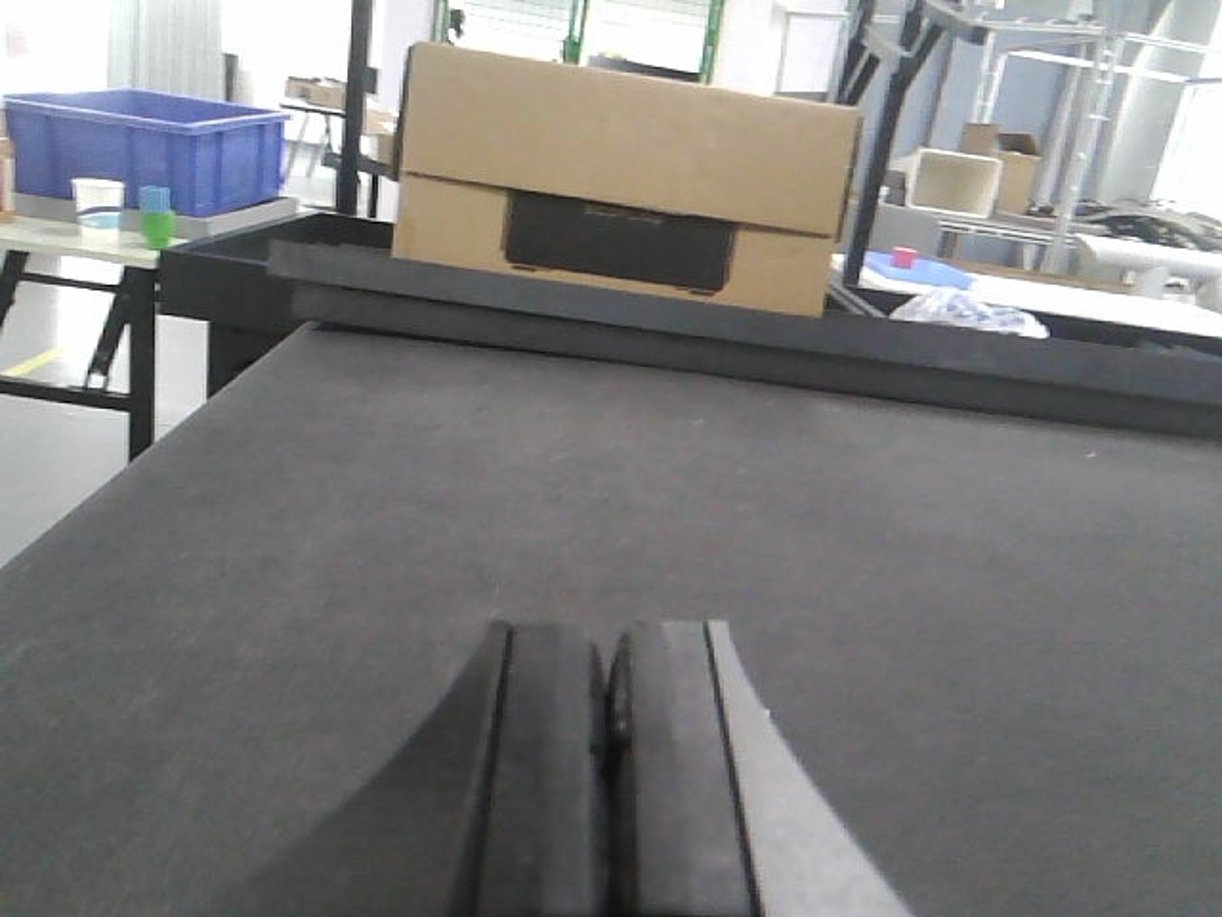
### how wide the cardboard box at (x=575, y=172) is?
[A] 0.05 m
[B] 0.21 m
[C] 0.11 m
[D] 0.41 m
B

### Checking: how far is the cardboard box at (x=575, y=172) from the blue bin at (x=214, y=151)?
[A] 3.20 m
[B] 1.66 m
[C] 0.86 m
C

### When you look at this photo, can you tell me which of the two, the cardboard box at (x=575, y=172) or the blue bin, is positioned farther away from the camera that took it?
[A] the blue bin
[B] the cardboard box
A

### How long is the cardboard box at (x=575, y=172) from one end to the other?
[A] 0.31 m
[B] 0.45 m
B

